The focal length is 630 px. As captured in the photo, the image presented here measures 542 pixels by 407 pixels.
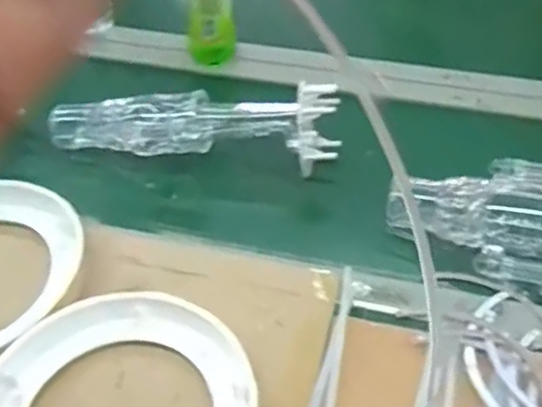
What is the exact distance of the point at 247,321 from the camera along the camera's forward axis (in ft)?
1.890

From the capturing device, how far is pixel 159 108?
0.721 metres

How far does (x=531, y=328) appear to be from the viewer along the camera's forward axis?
55.8cm

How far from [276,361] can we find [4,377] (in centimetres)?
22.5

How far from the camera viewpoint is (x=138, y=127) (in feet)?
2.319

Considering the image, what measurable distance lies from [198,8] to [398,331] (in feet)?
1.552

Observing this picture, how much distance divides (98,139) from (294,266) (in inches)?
11.68

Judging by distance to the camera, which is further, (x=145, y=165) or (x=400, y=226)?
(x=145, y=165)

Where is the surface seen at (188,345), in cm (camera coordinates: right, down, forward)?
(-7.1, 12.3, 54.7)

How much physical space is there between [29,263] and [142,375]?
0.871 feet

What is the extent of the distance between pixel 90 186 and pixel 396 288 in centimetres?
38.5

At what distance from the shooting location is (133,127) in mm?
703

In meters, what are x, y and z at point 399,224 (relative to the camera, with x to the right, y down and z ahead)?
(0.133, 0.022, 0.651)

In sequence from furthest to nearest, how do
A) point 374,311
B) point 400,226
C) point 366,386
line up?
point 400,226 > point 374,311 > point 366,386

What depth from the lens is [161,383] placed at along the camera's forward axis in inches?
21.15

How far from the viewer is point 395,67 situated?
0.878 m

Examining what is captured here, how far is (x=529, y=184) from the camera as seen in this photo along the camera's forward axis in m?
0.618

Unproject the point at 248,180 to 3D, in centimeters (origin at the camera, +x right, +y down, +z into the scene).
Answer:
(-2.7, -2.8, 75.8)

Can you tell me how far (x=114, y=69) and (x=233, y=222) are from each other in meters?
0.338

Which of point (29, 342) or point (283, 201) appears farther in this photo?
point (283, 201)

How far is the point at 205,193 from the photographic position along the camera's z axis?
2.458ft

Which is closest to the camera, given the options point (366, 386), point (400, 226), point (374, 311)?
point (366, 386)
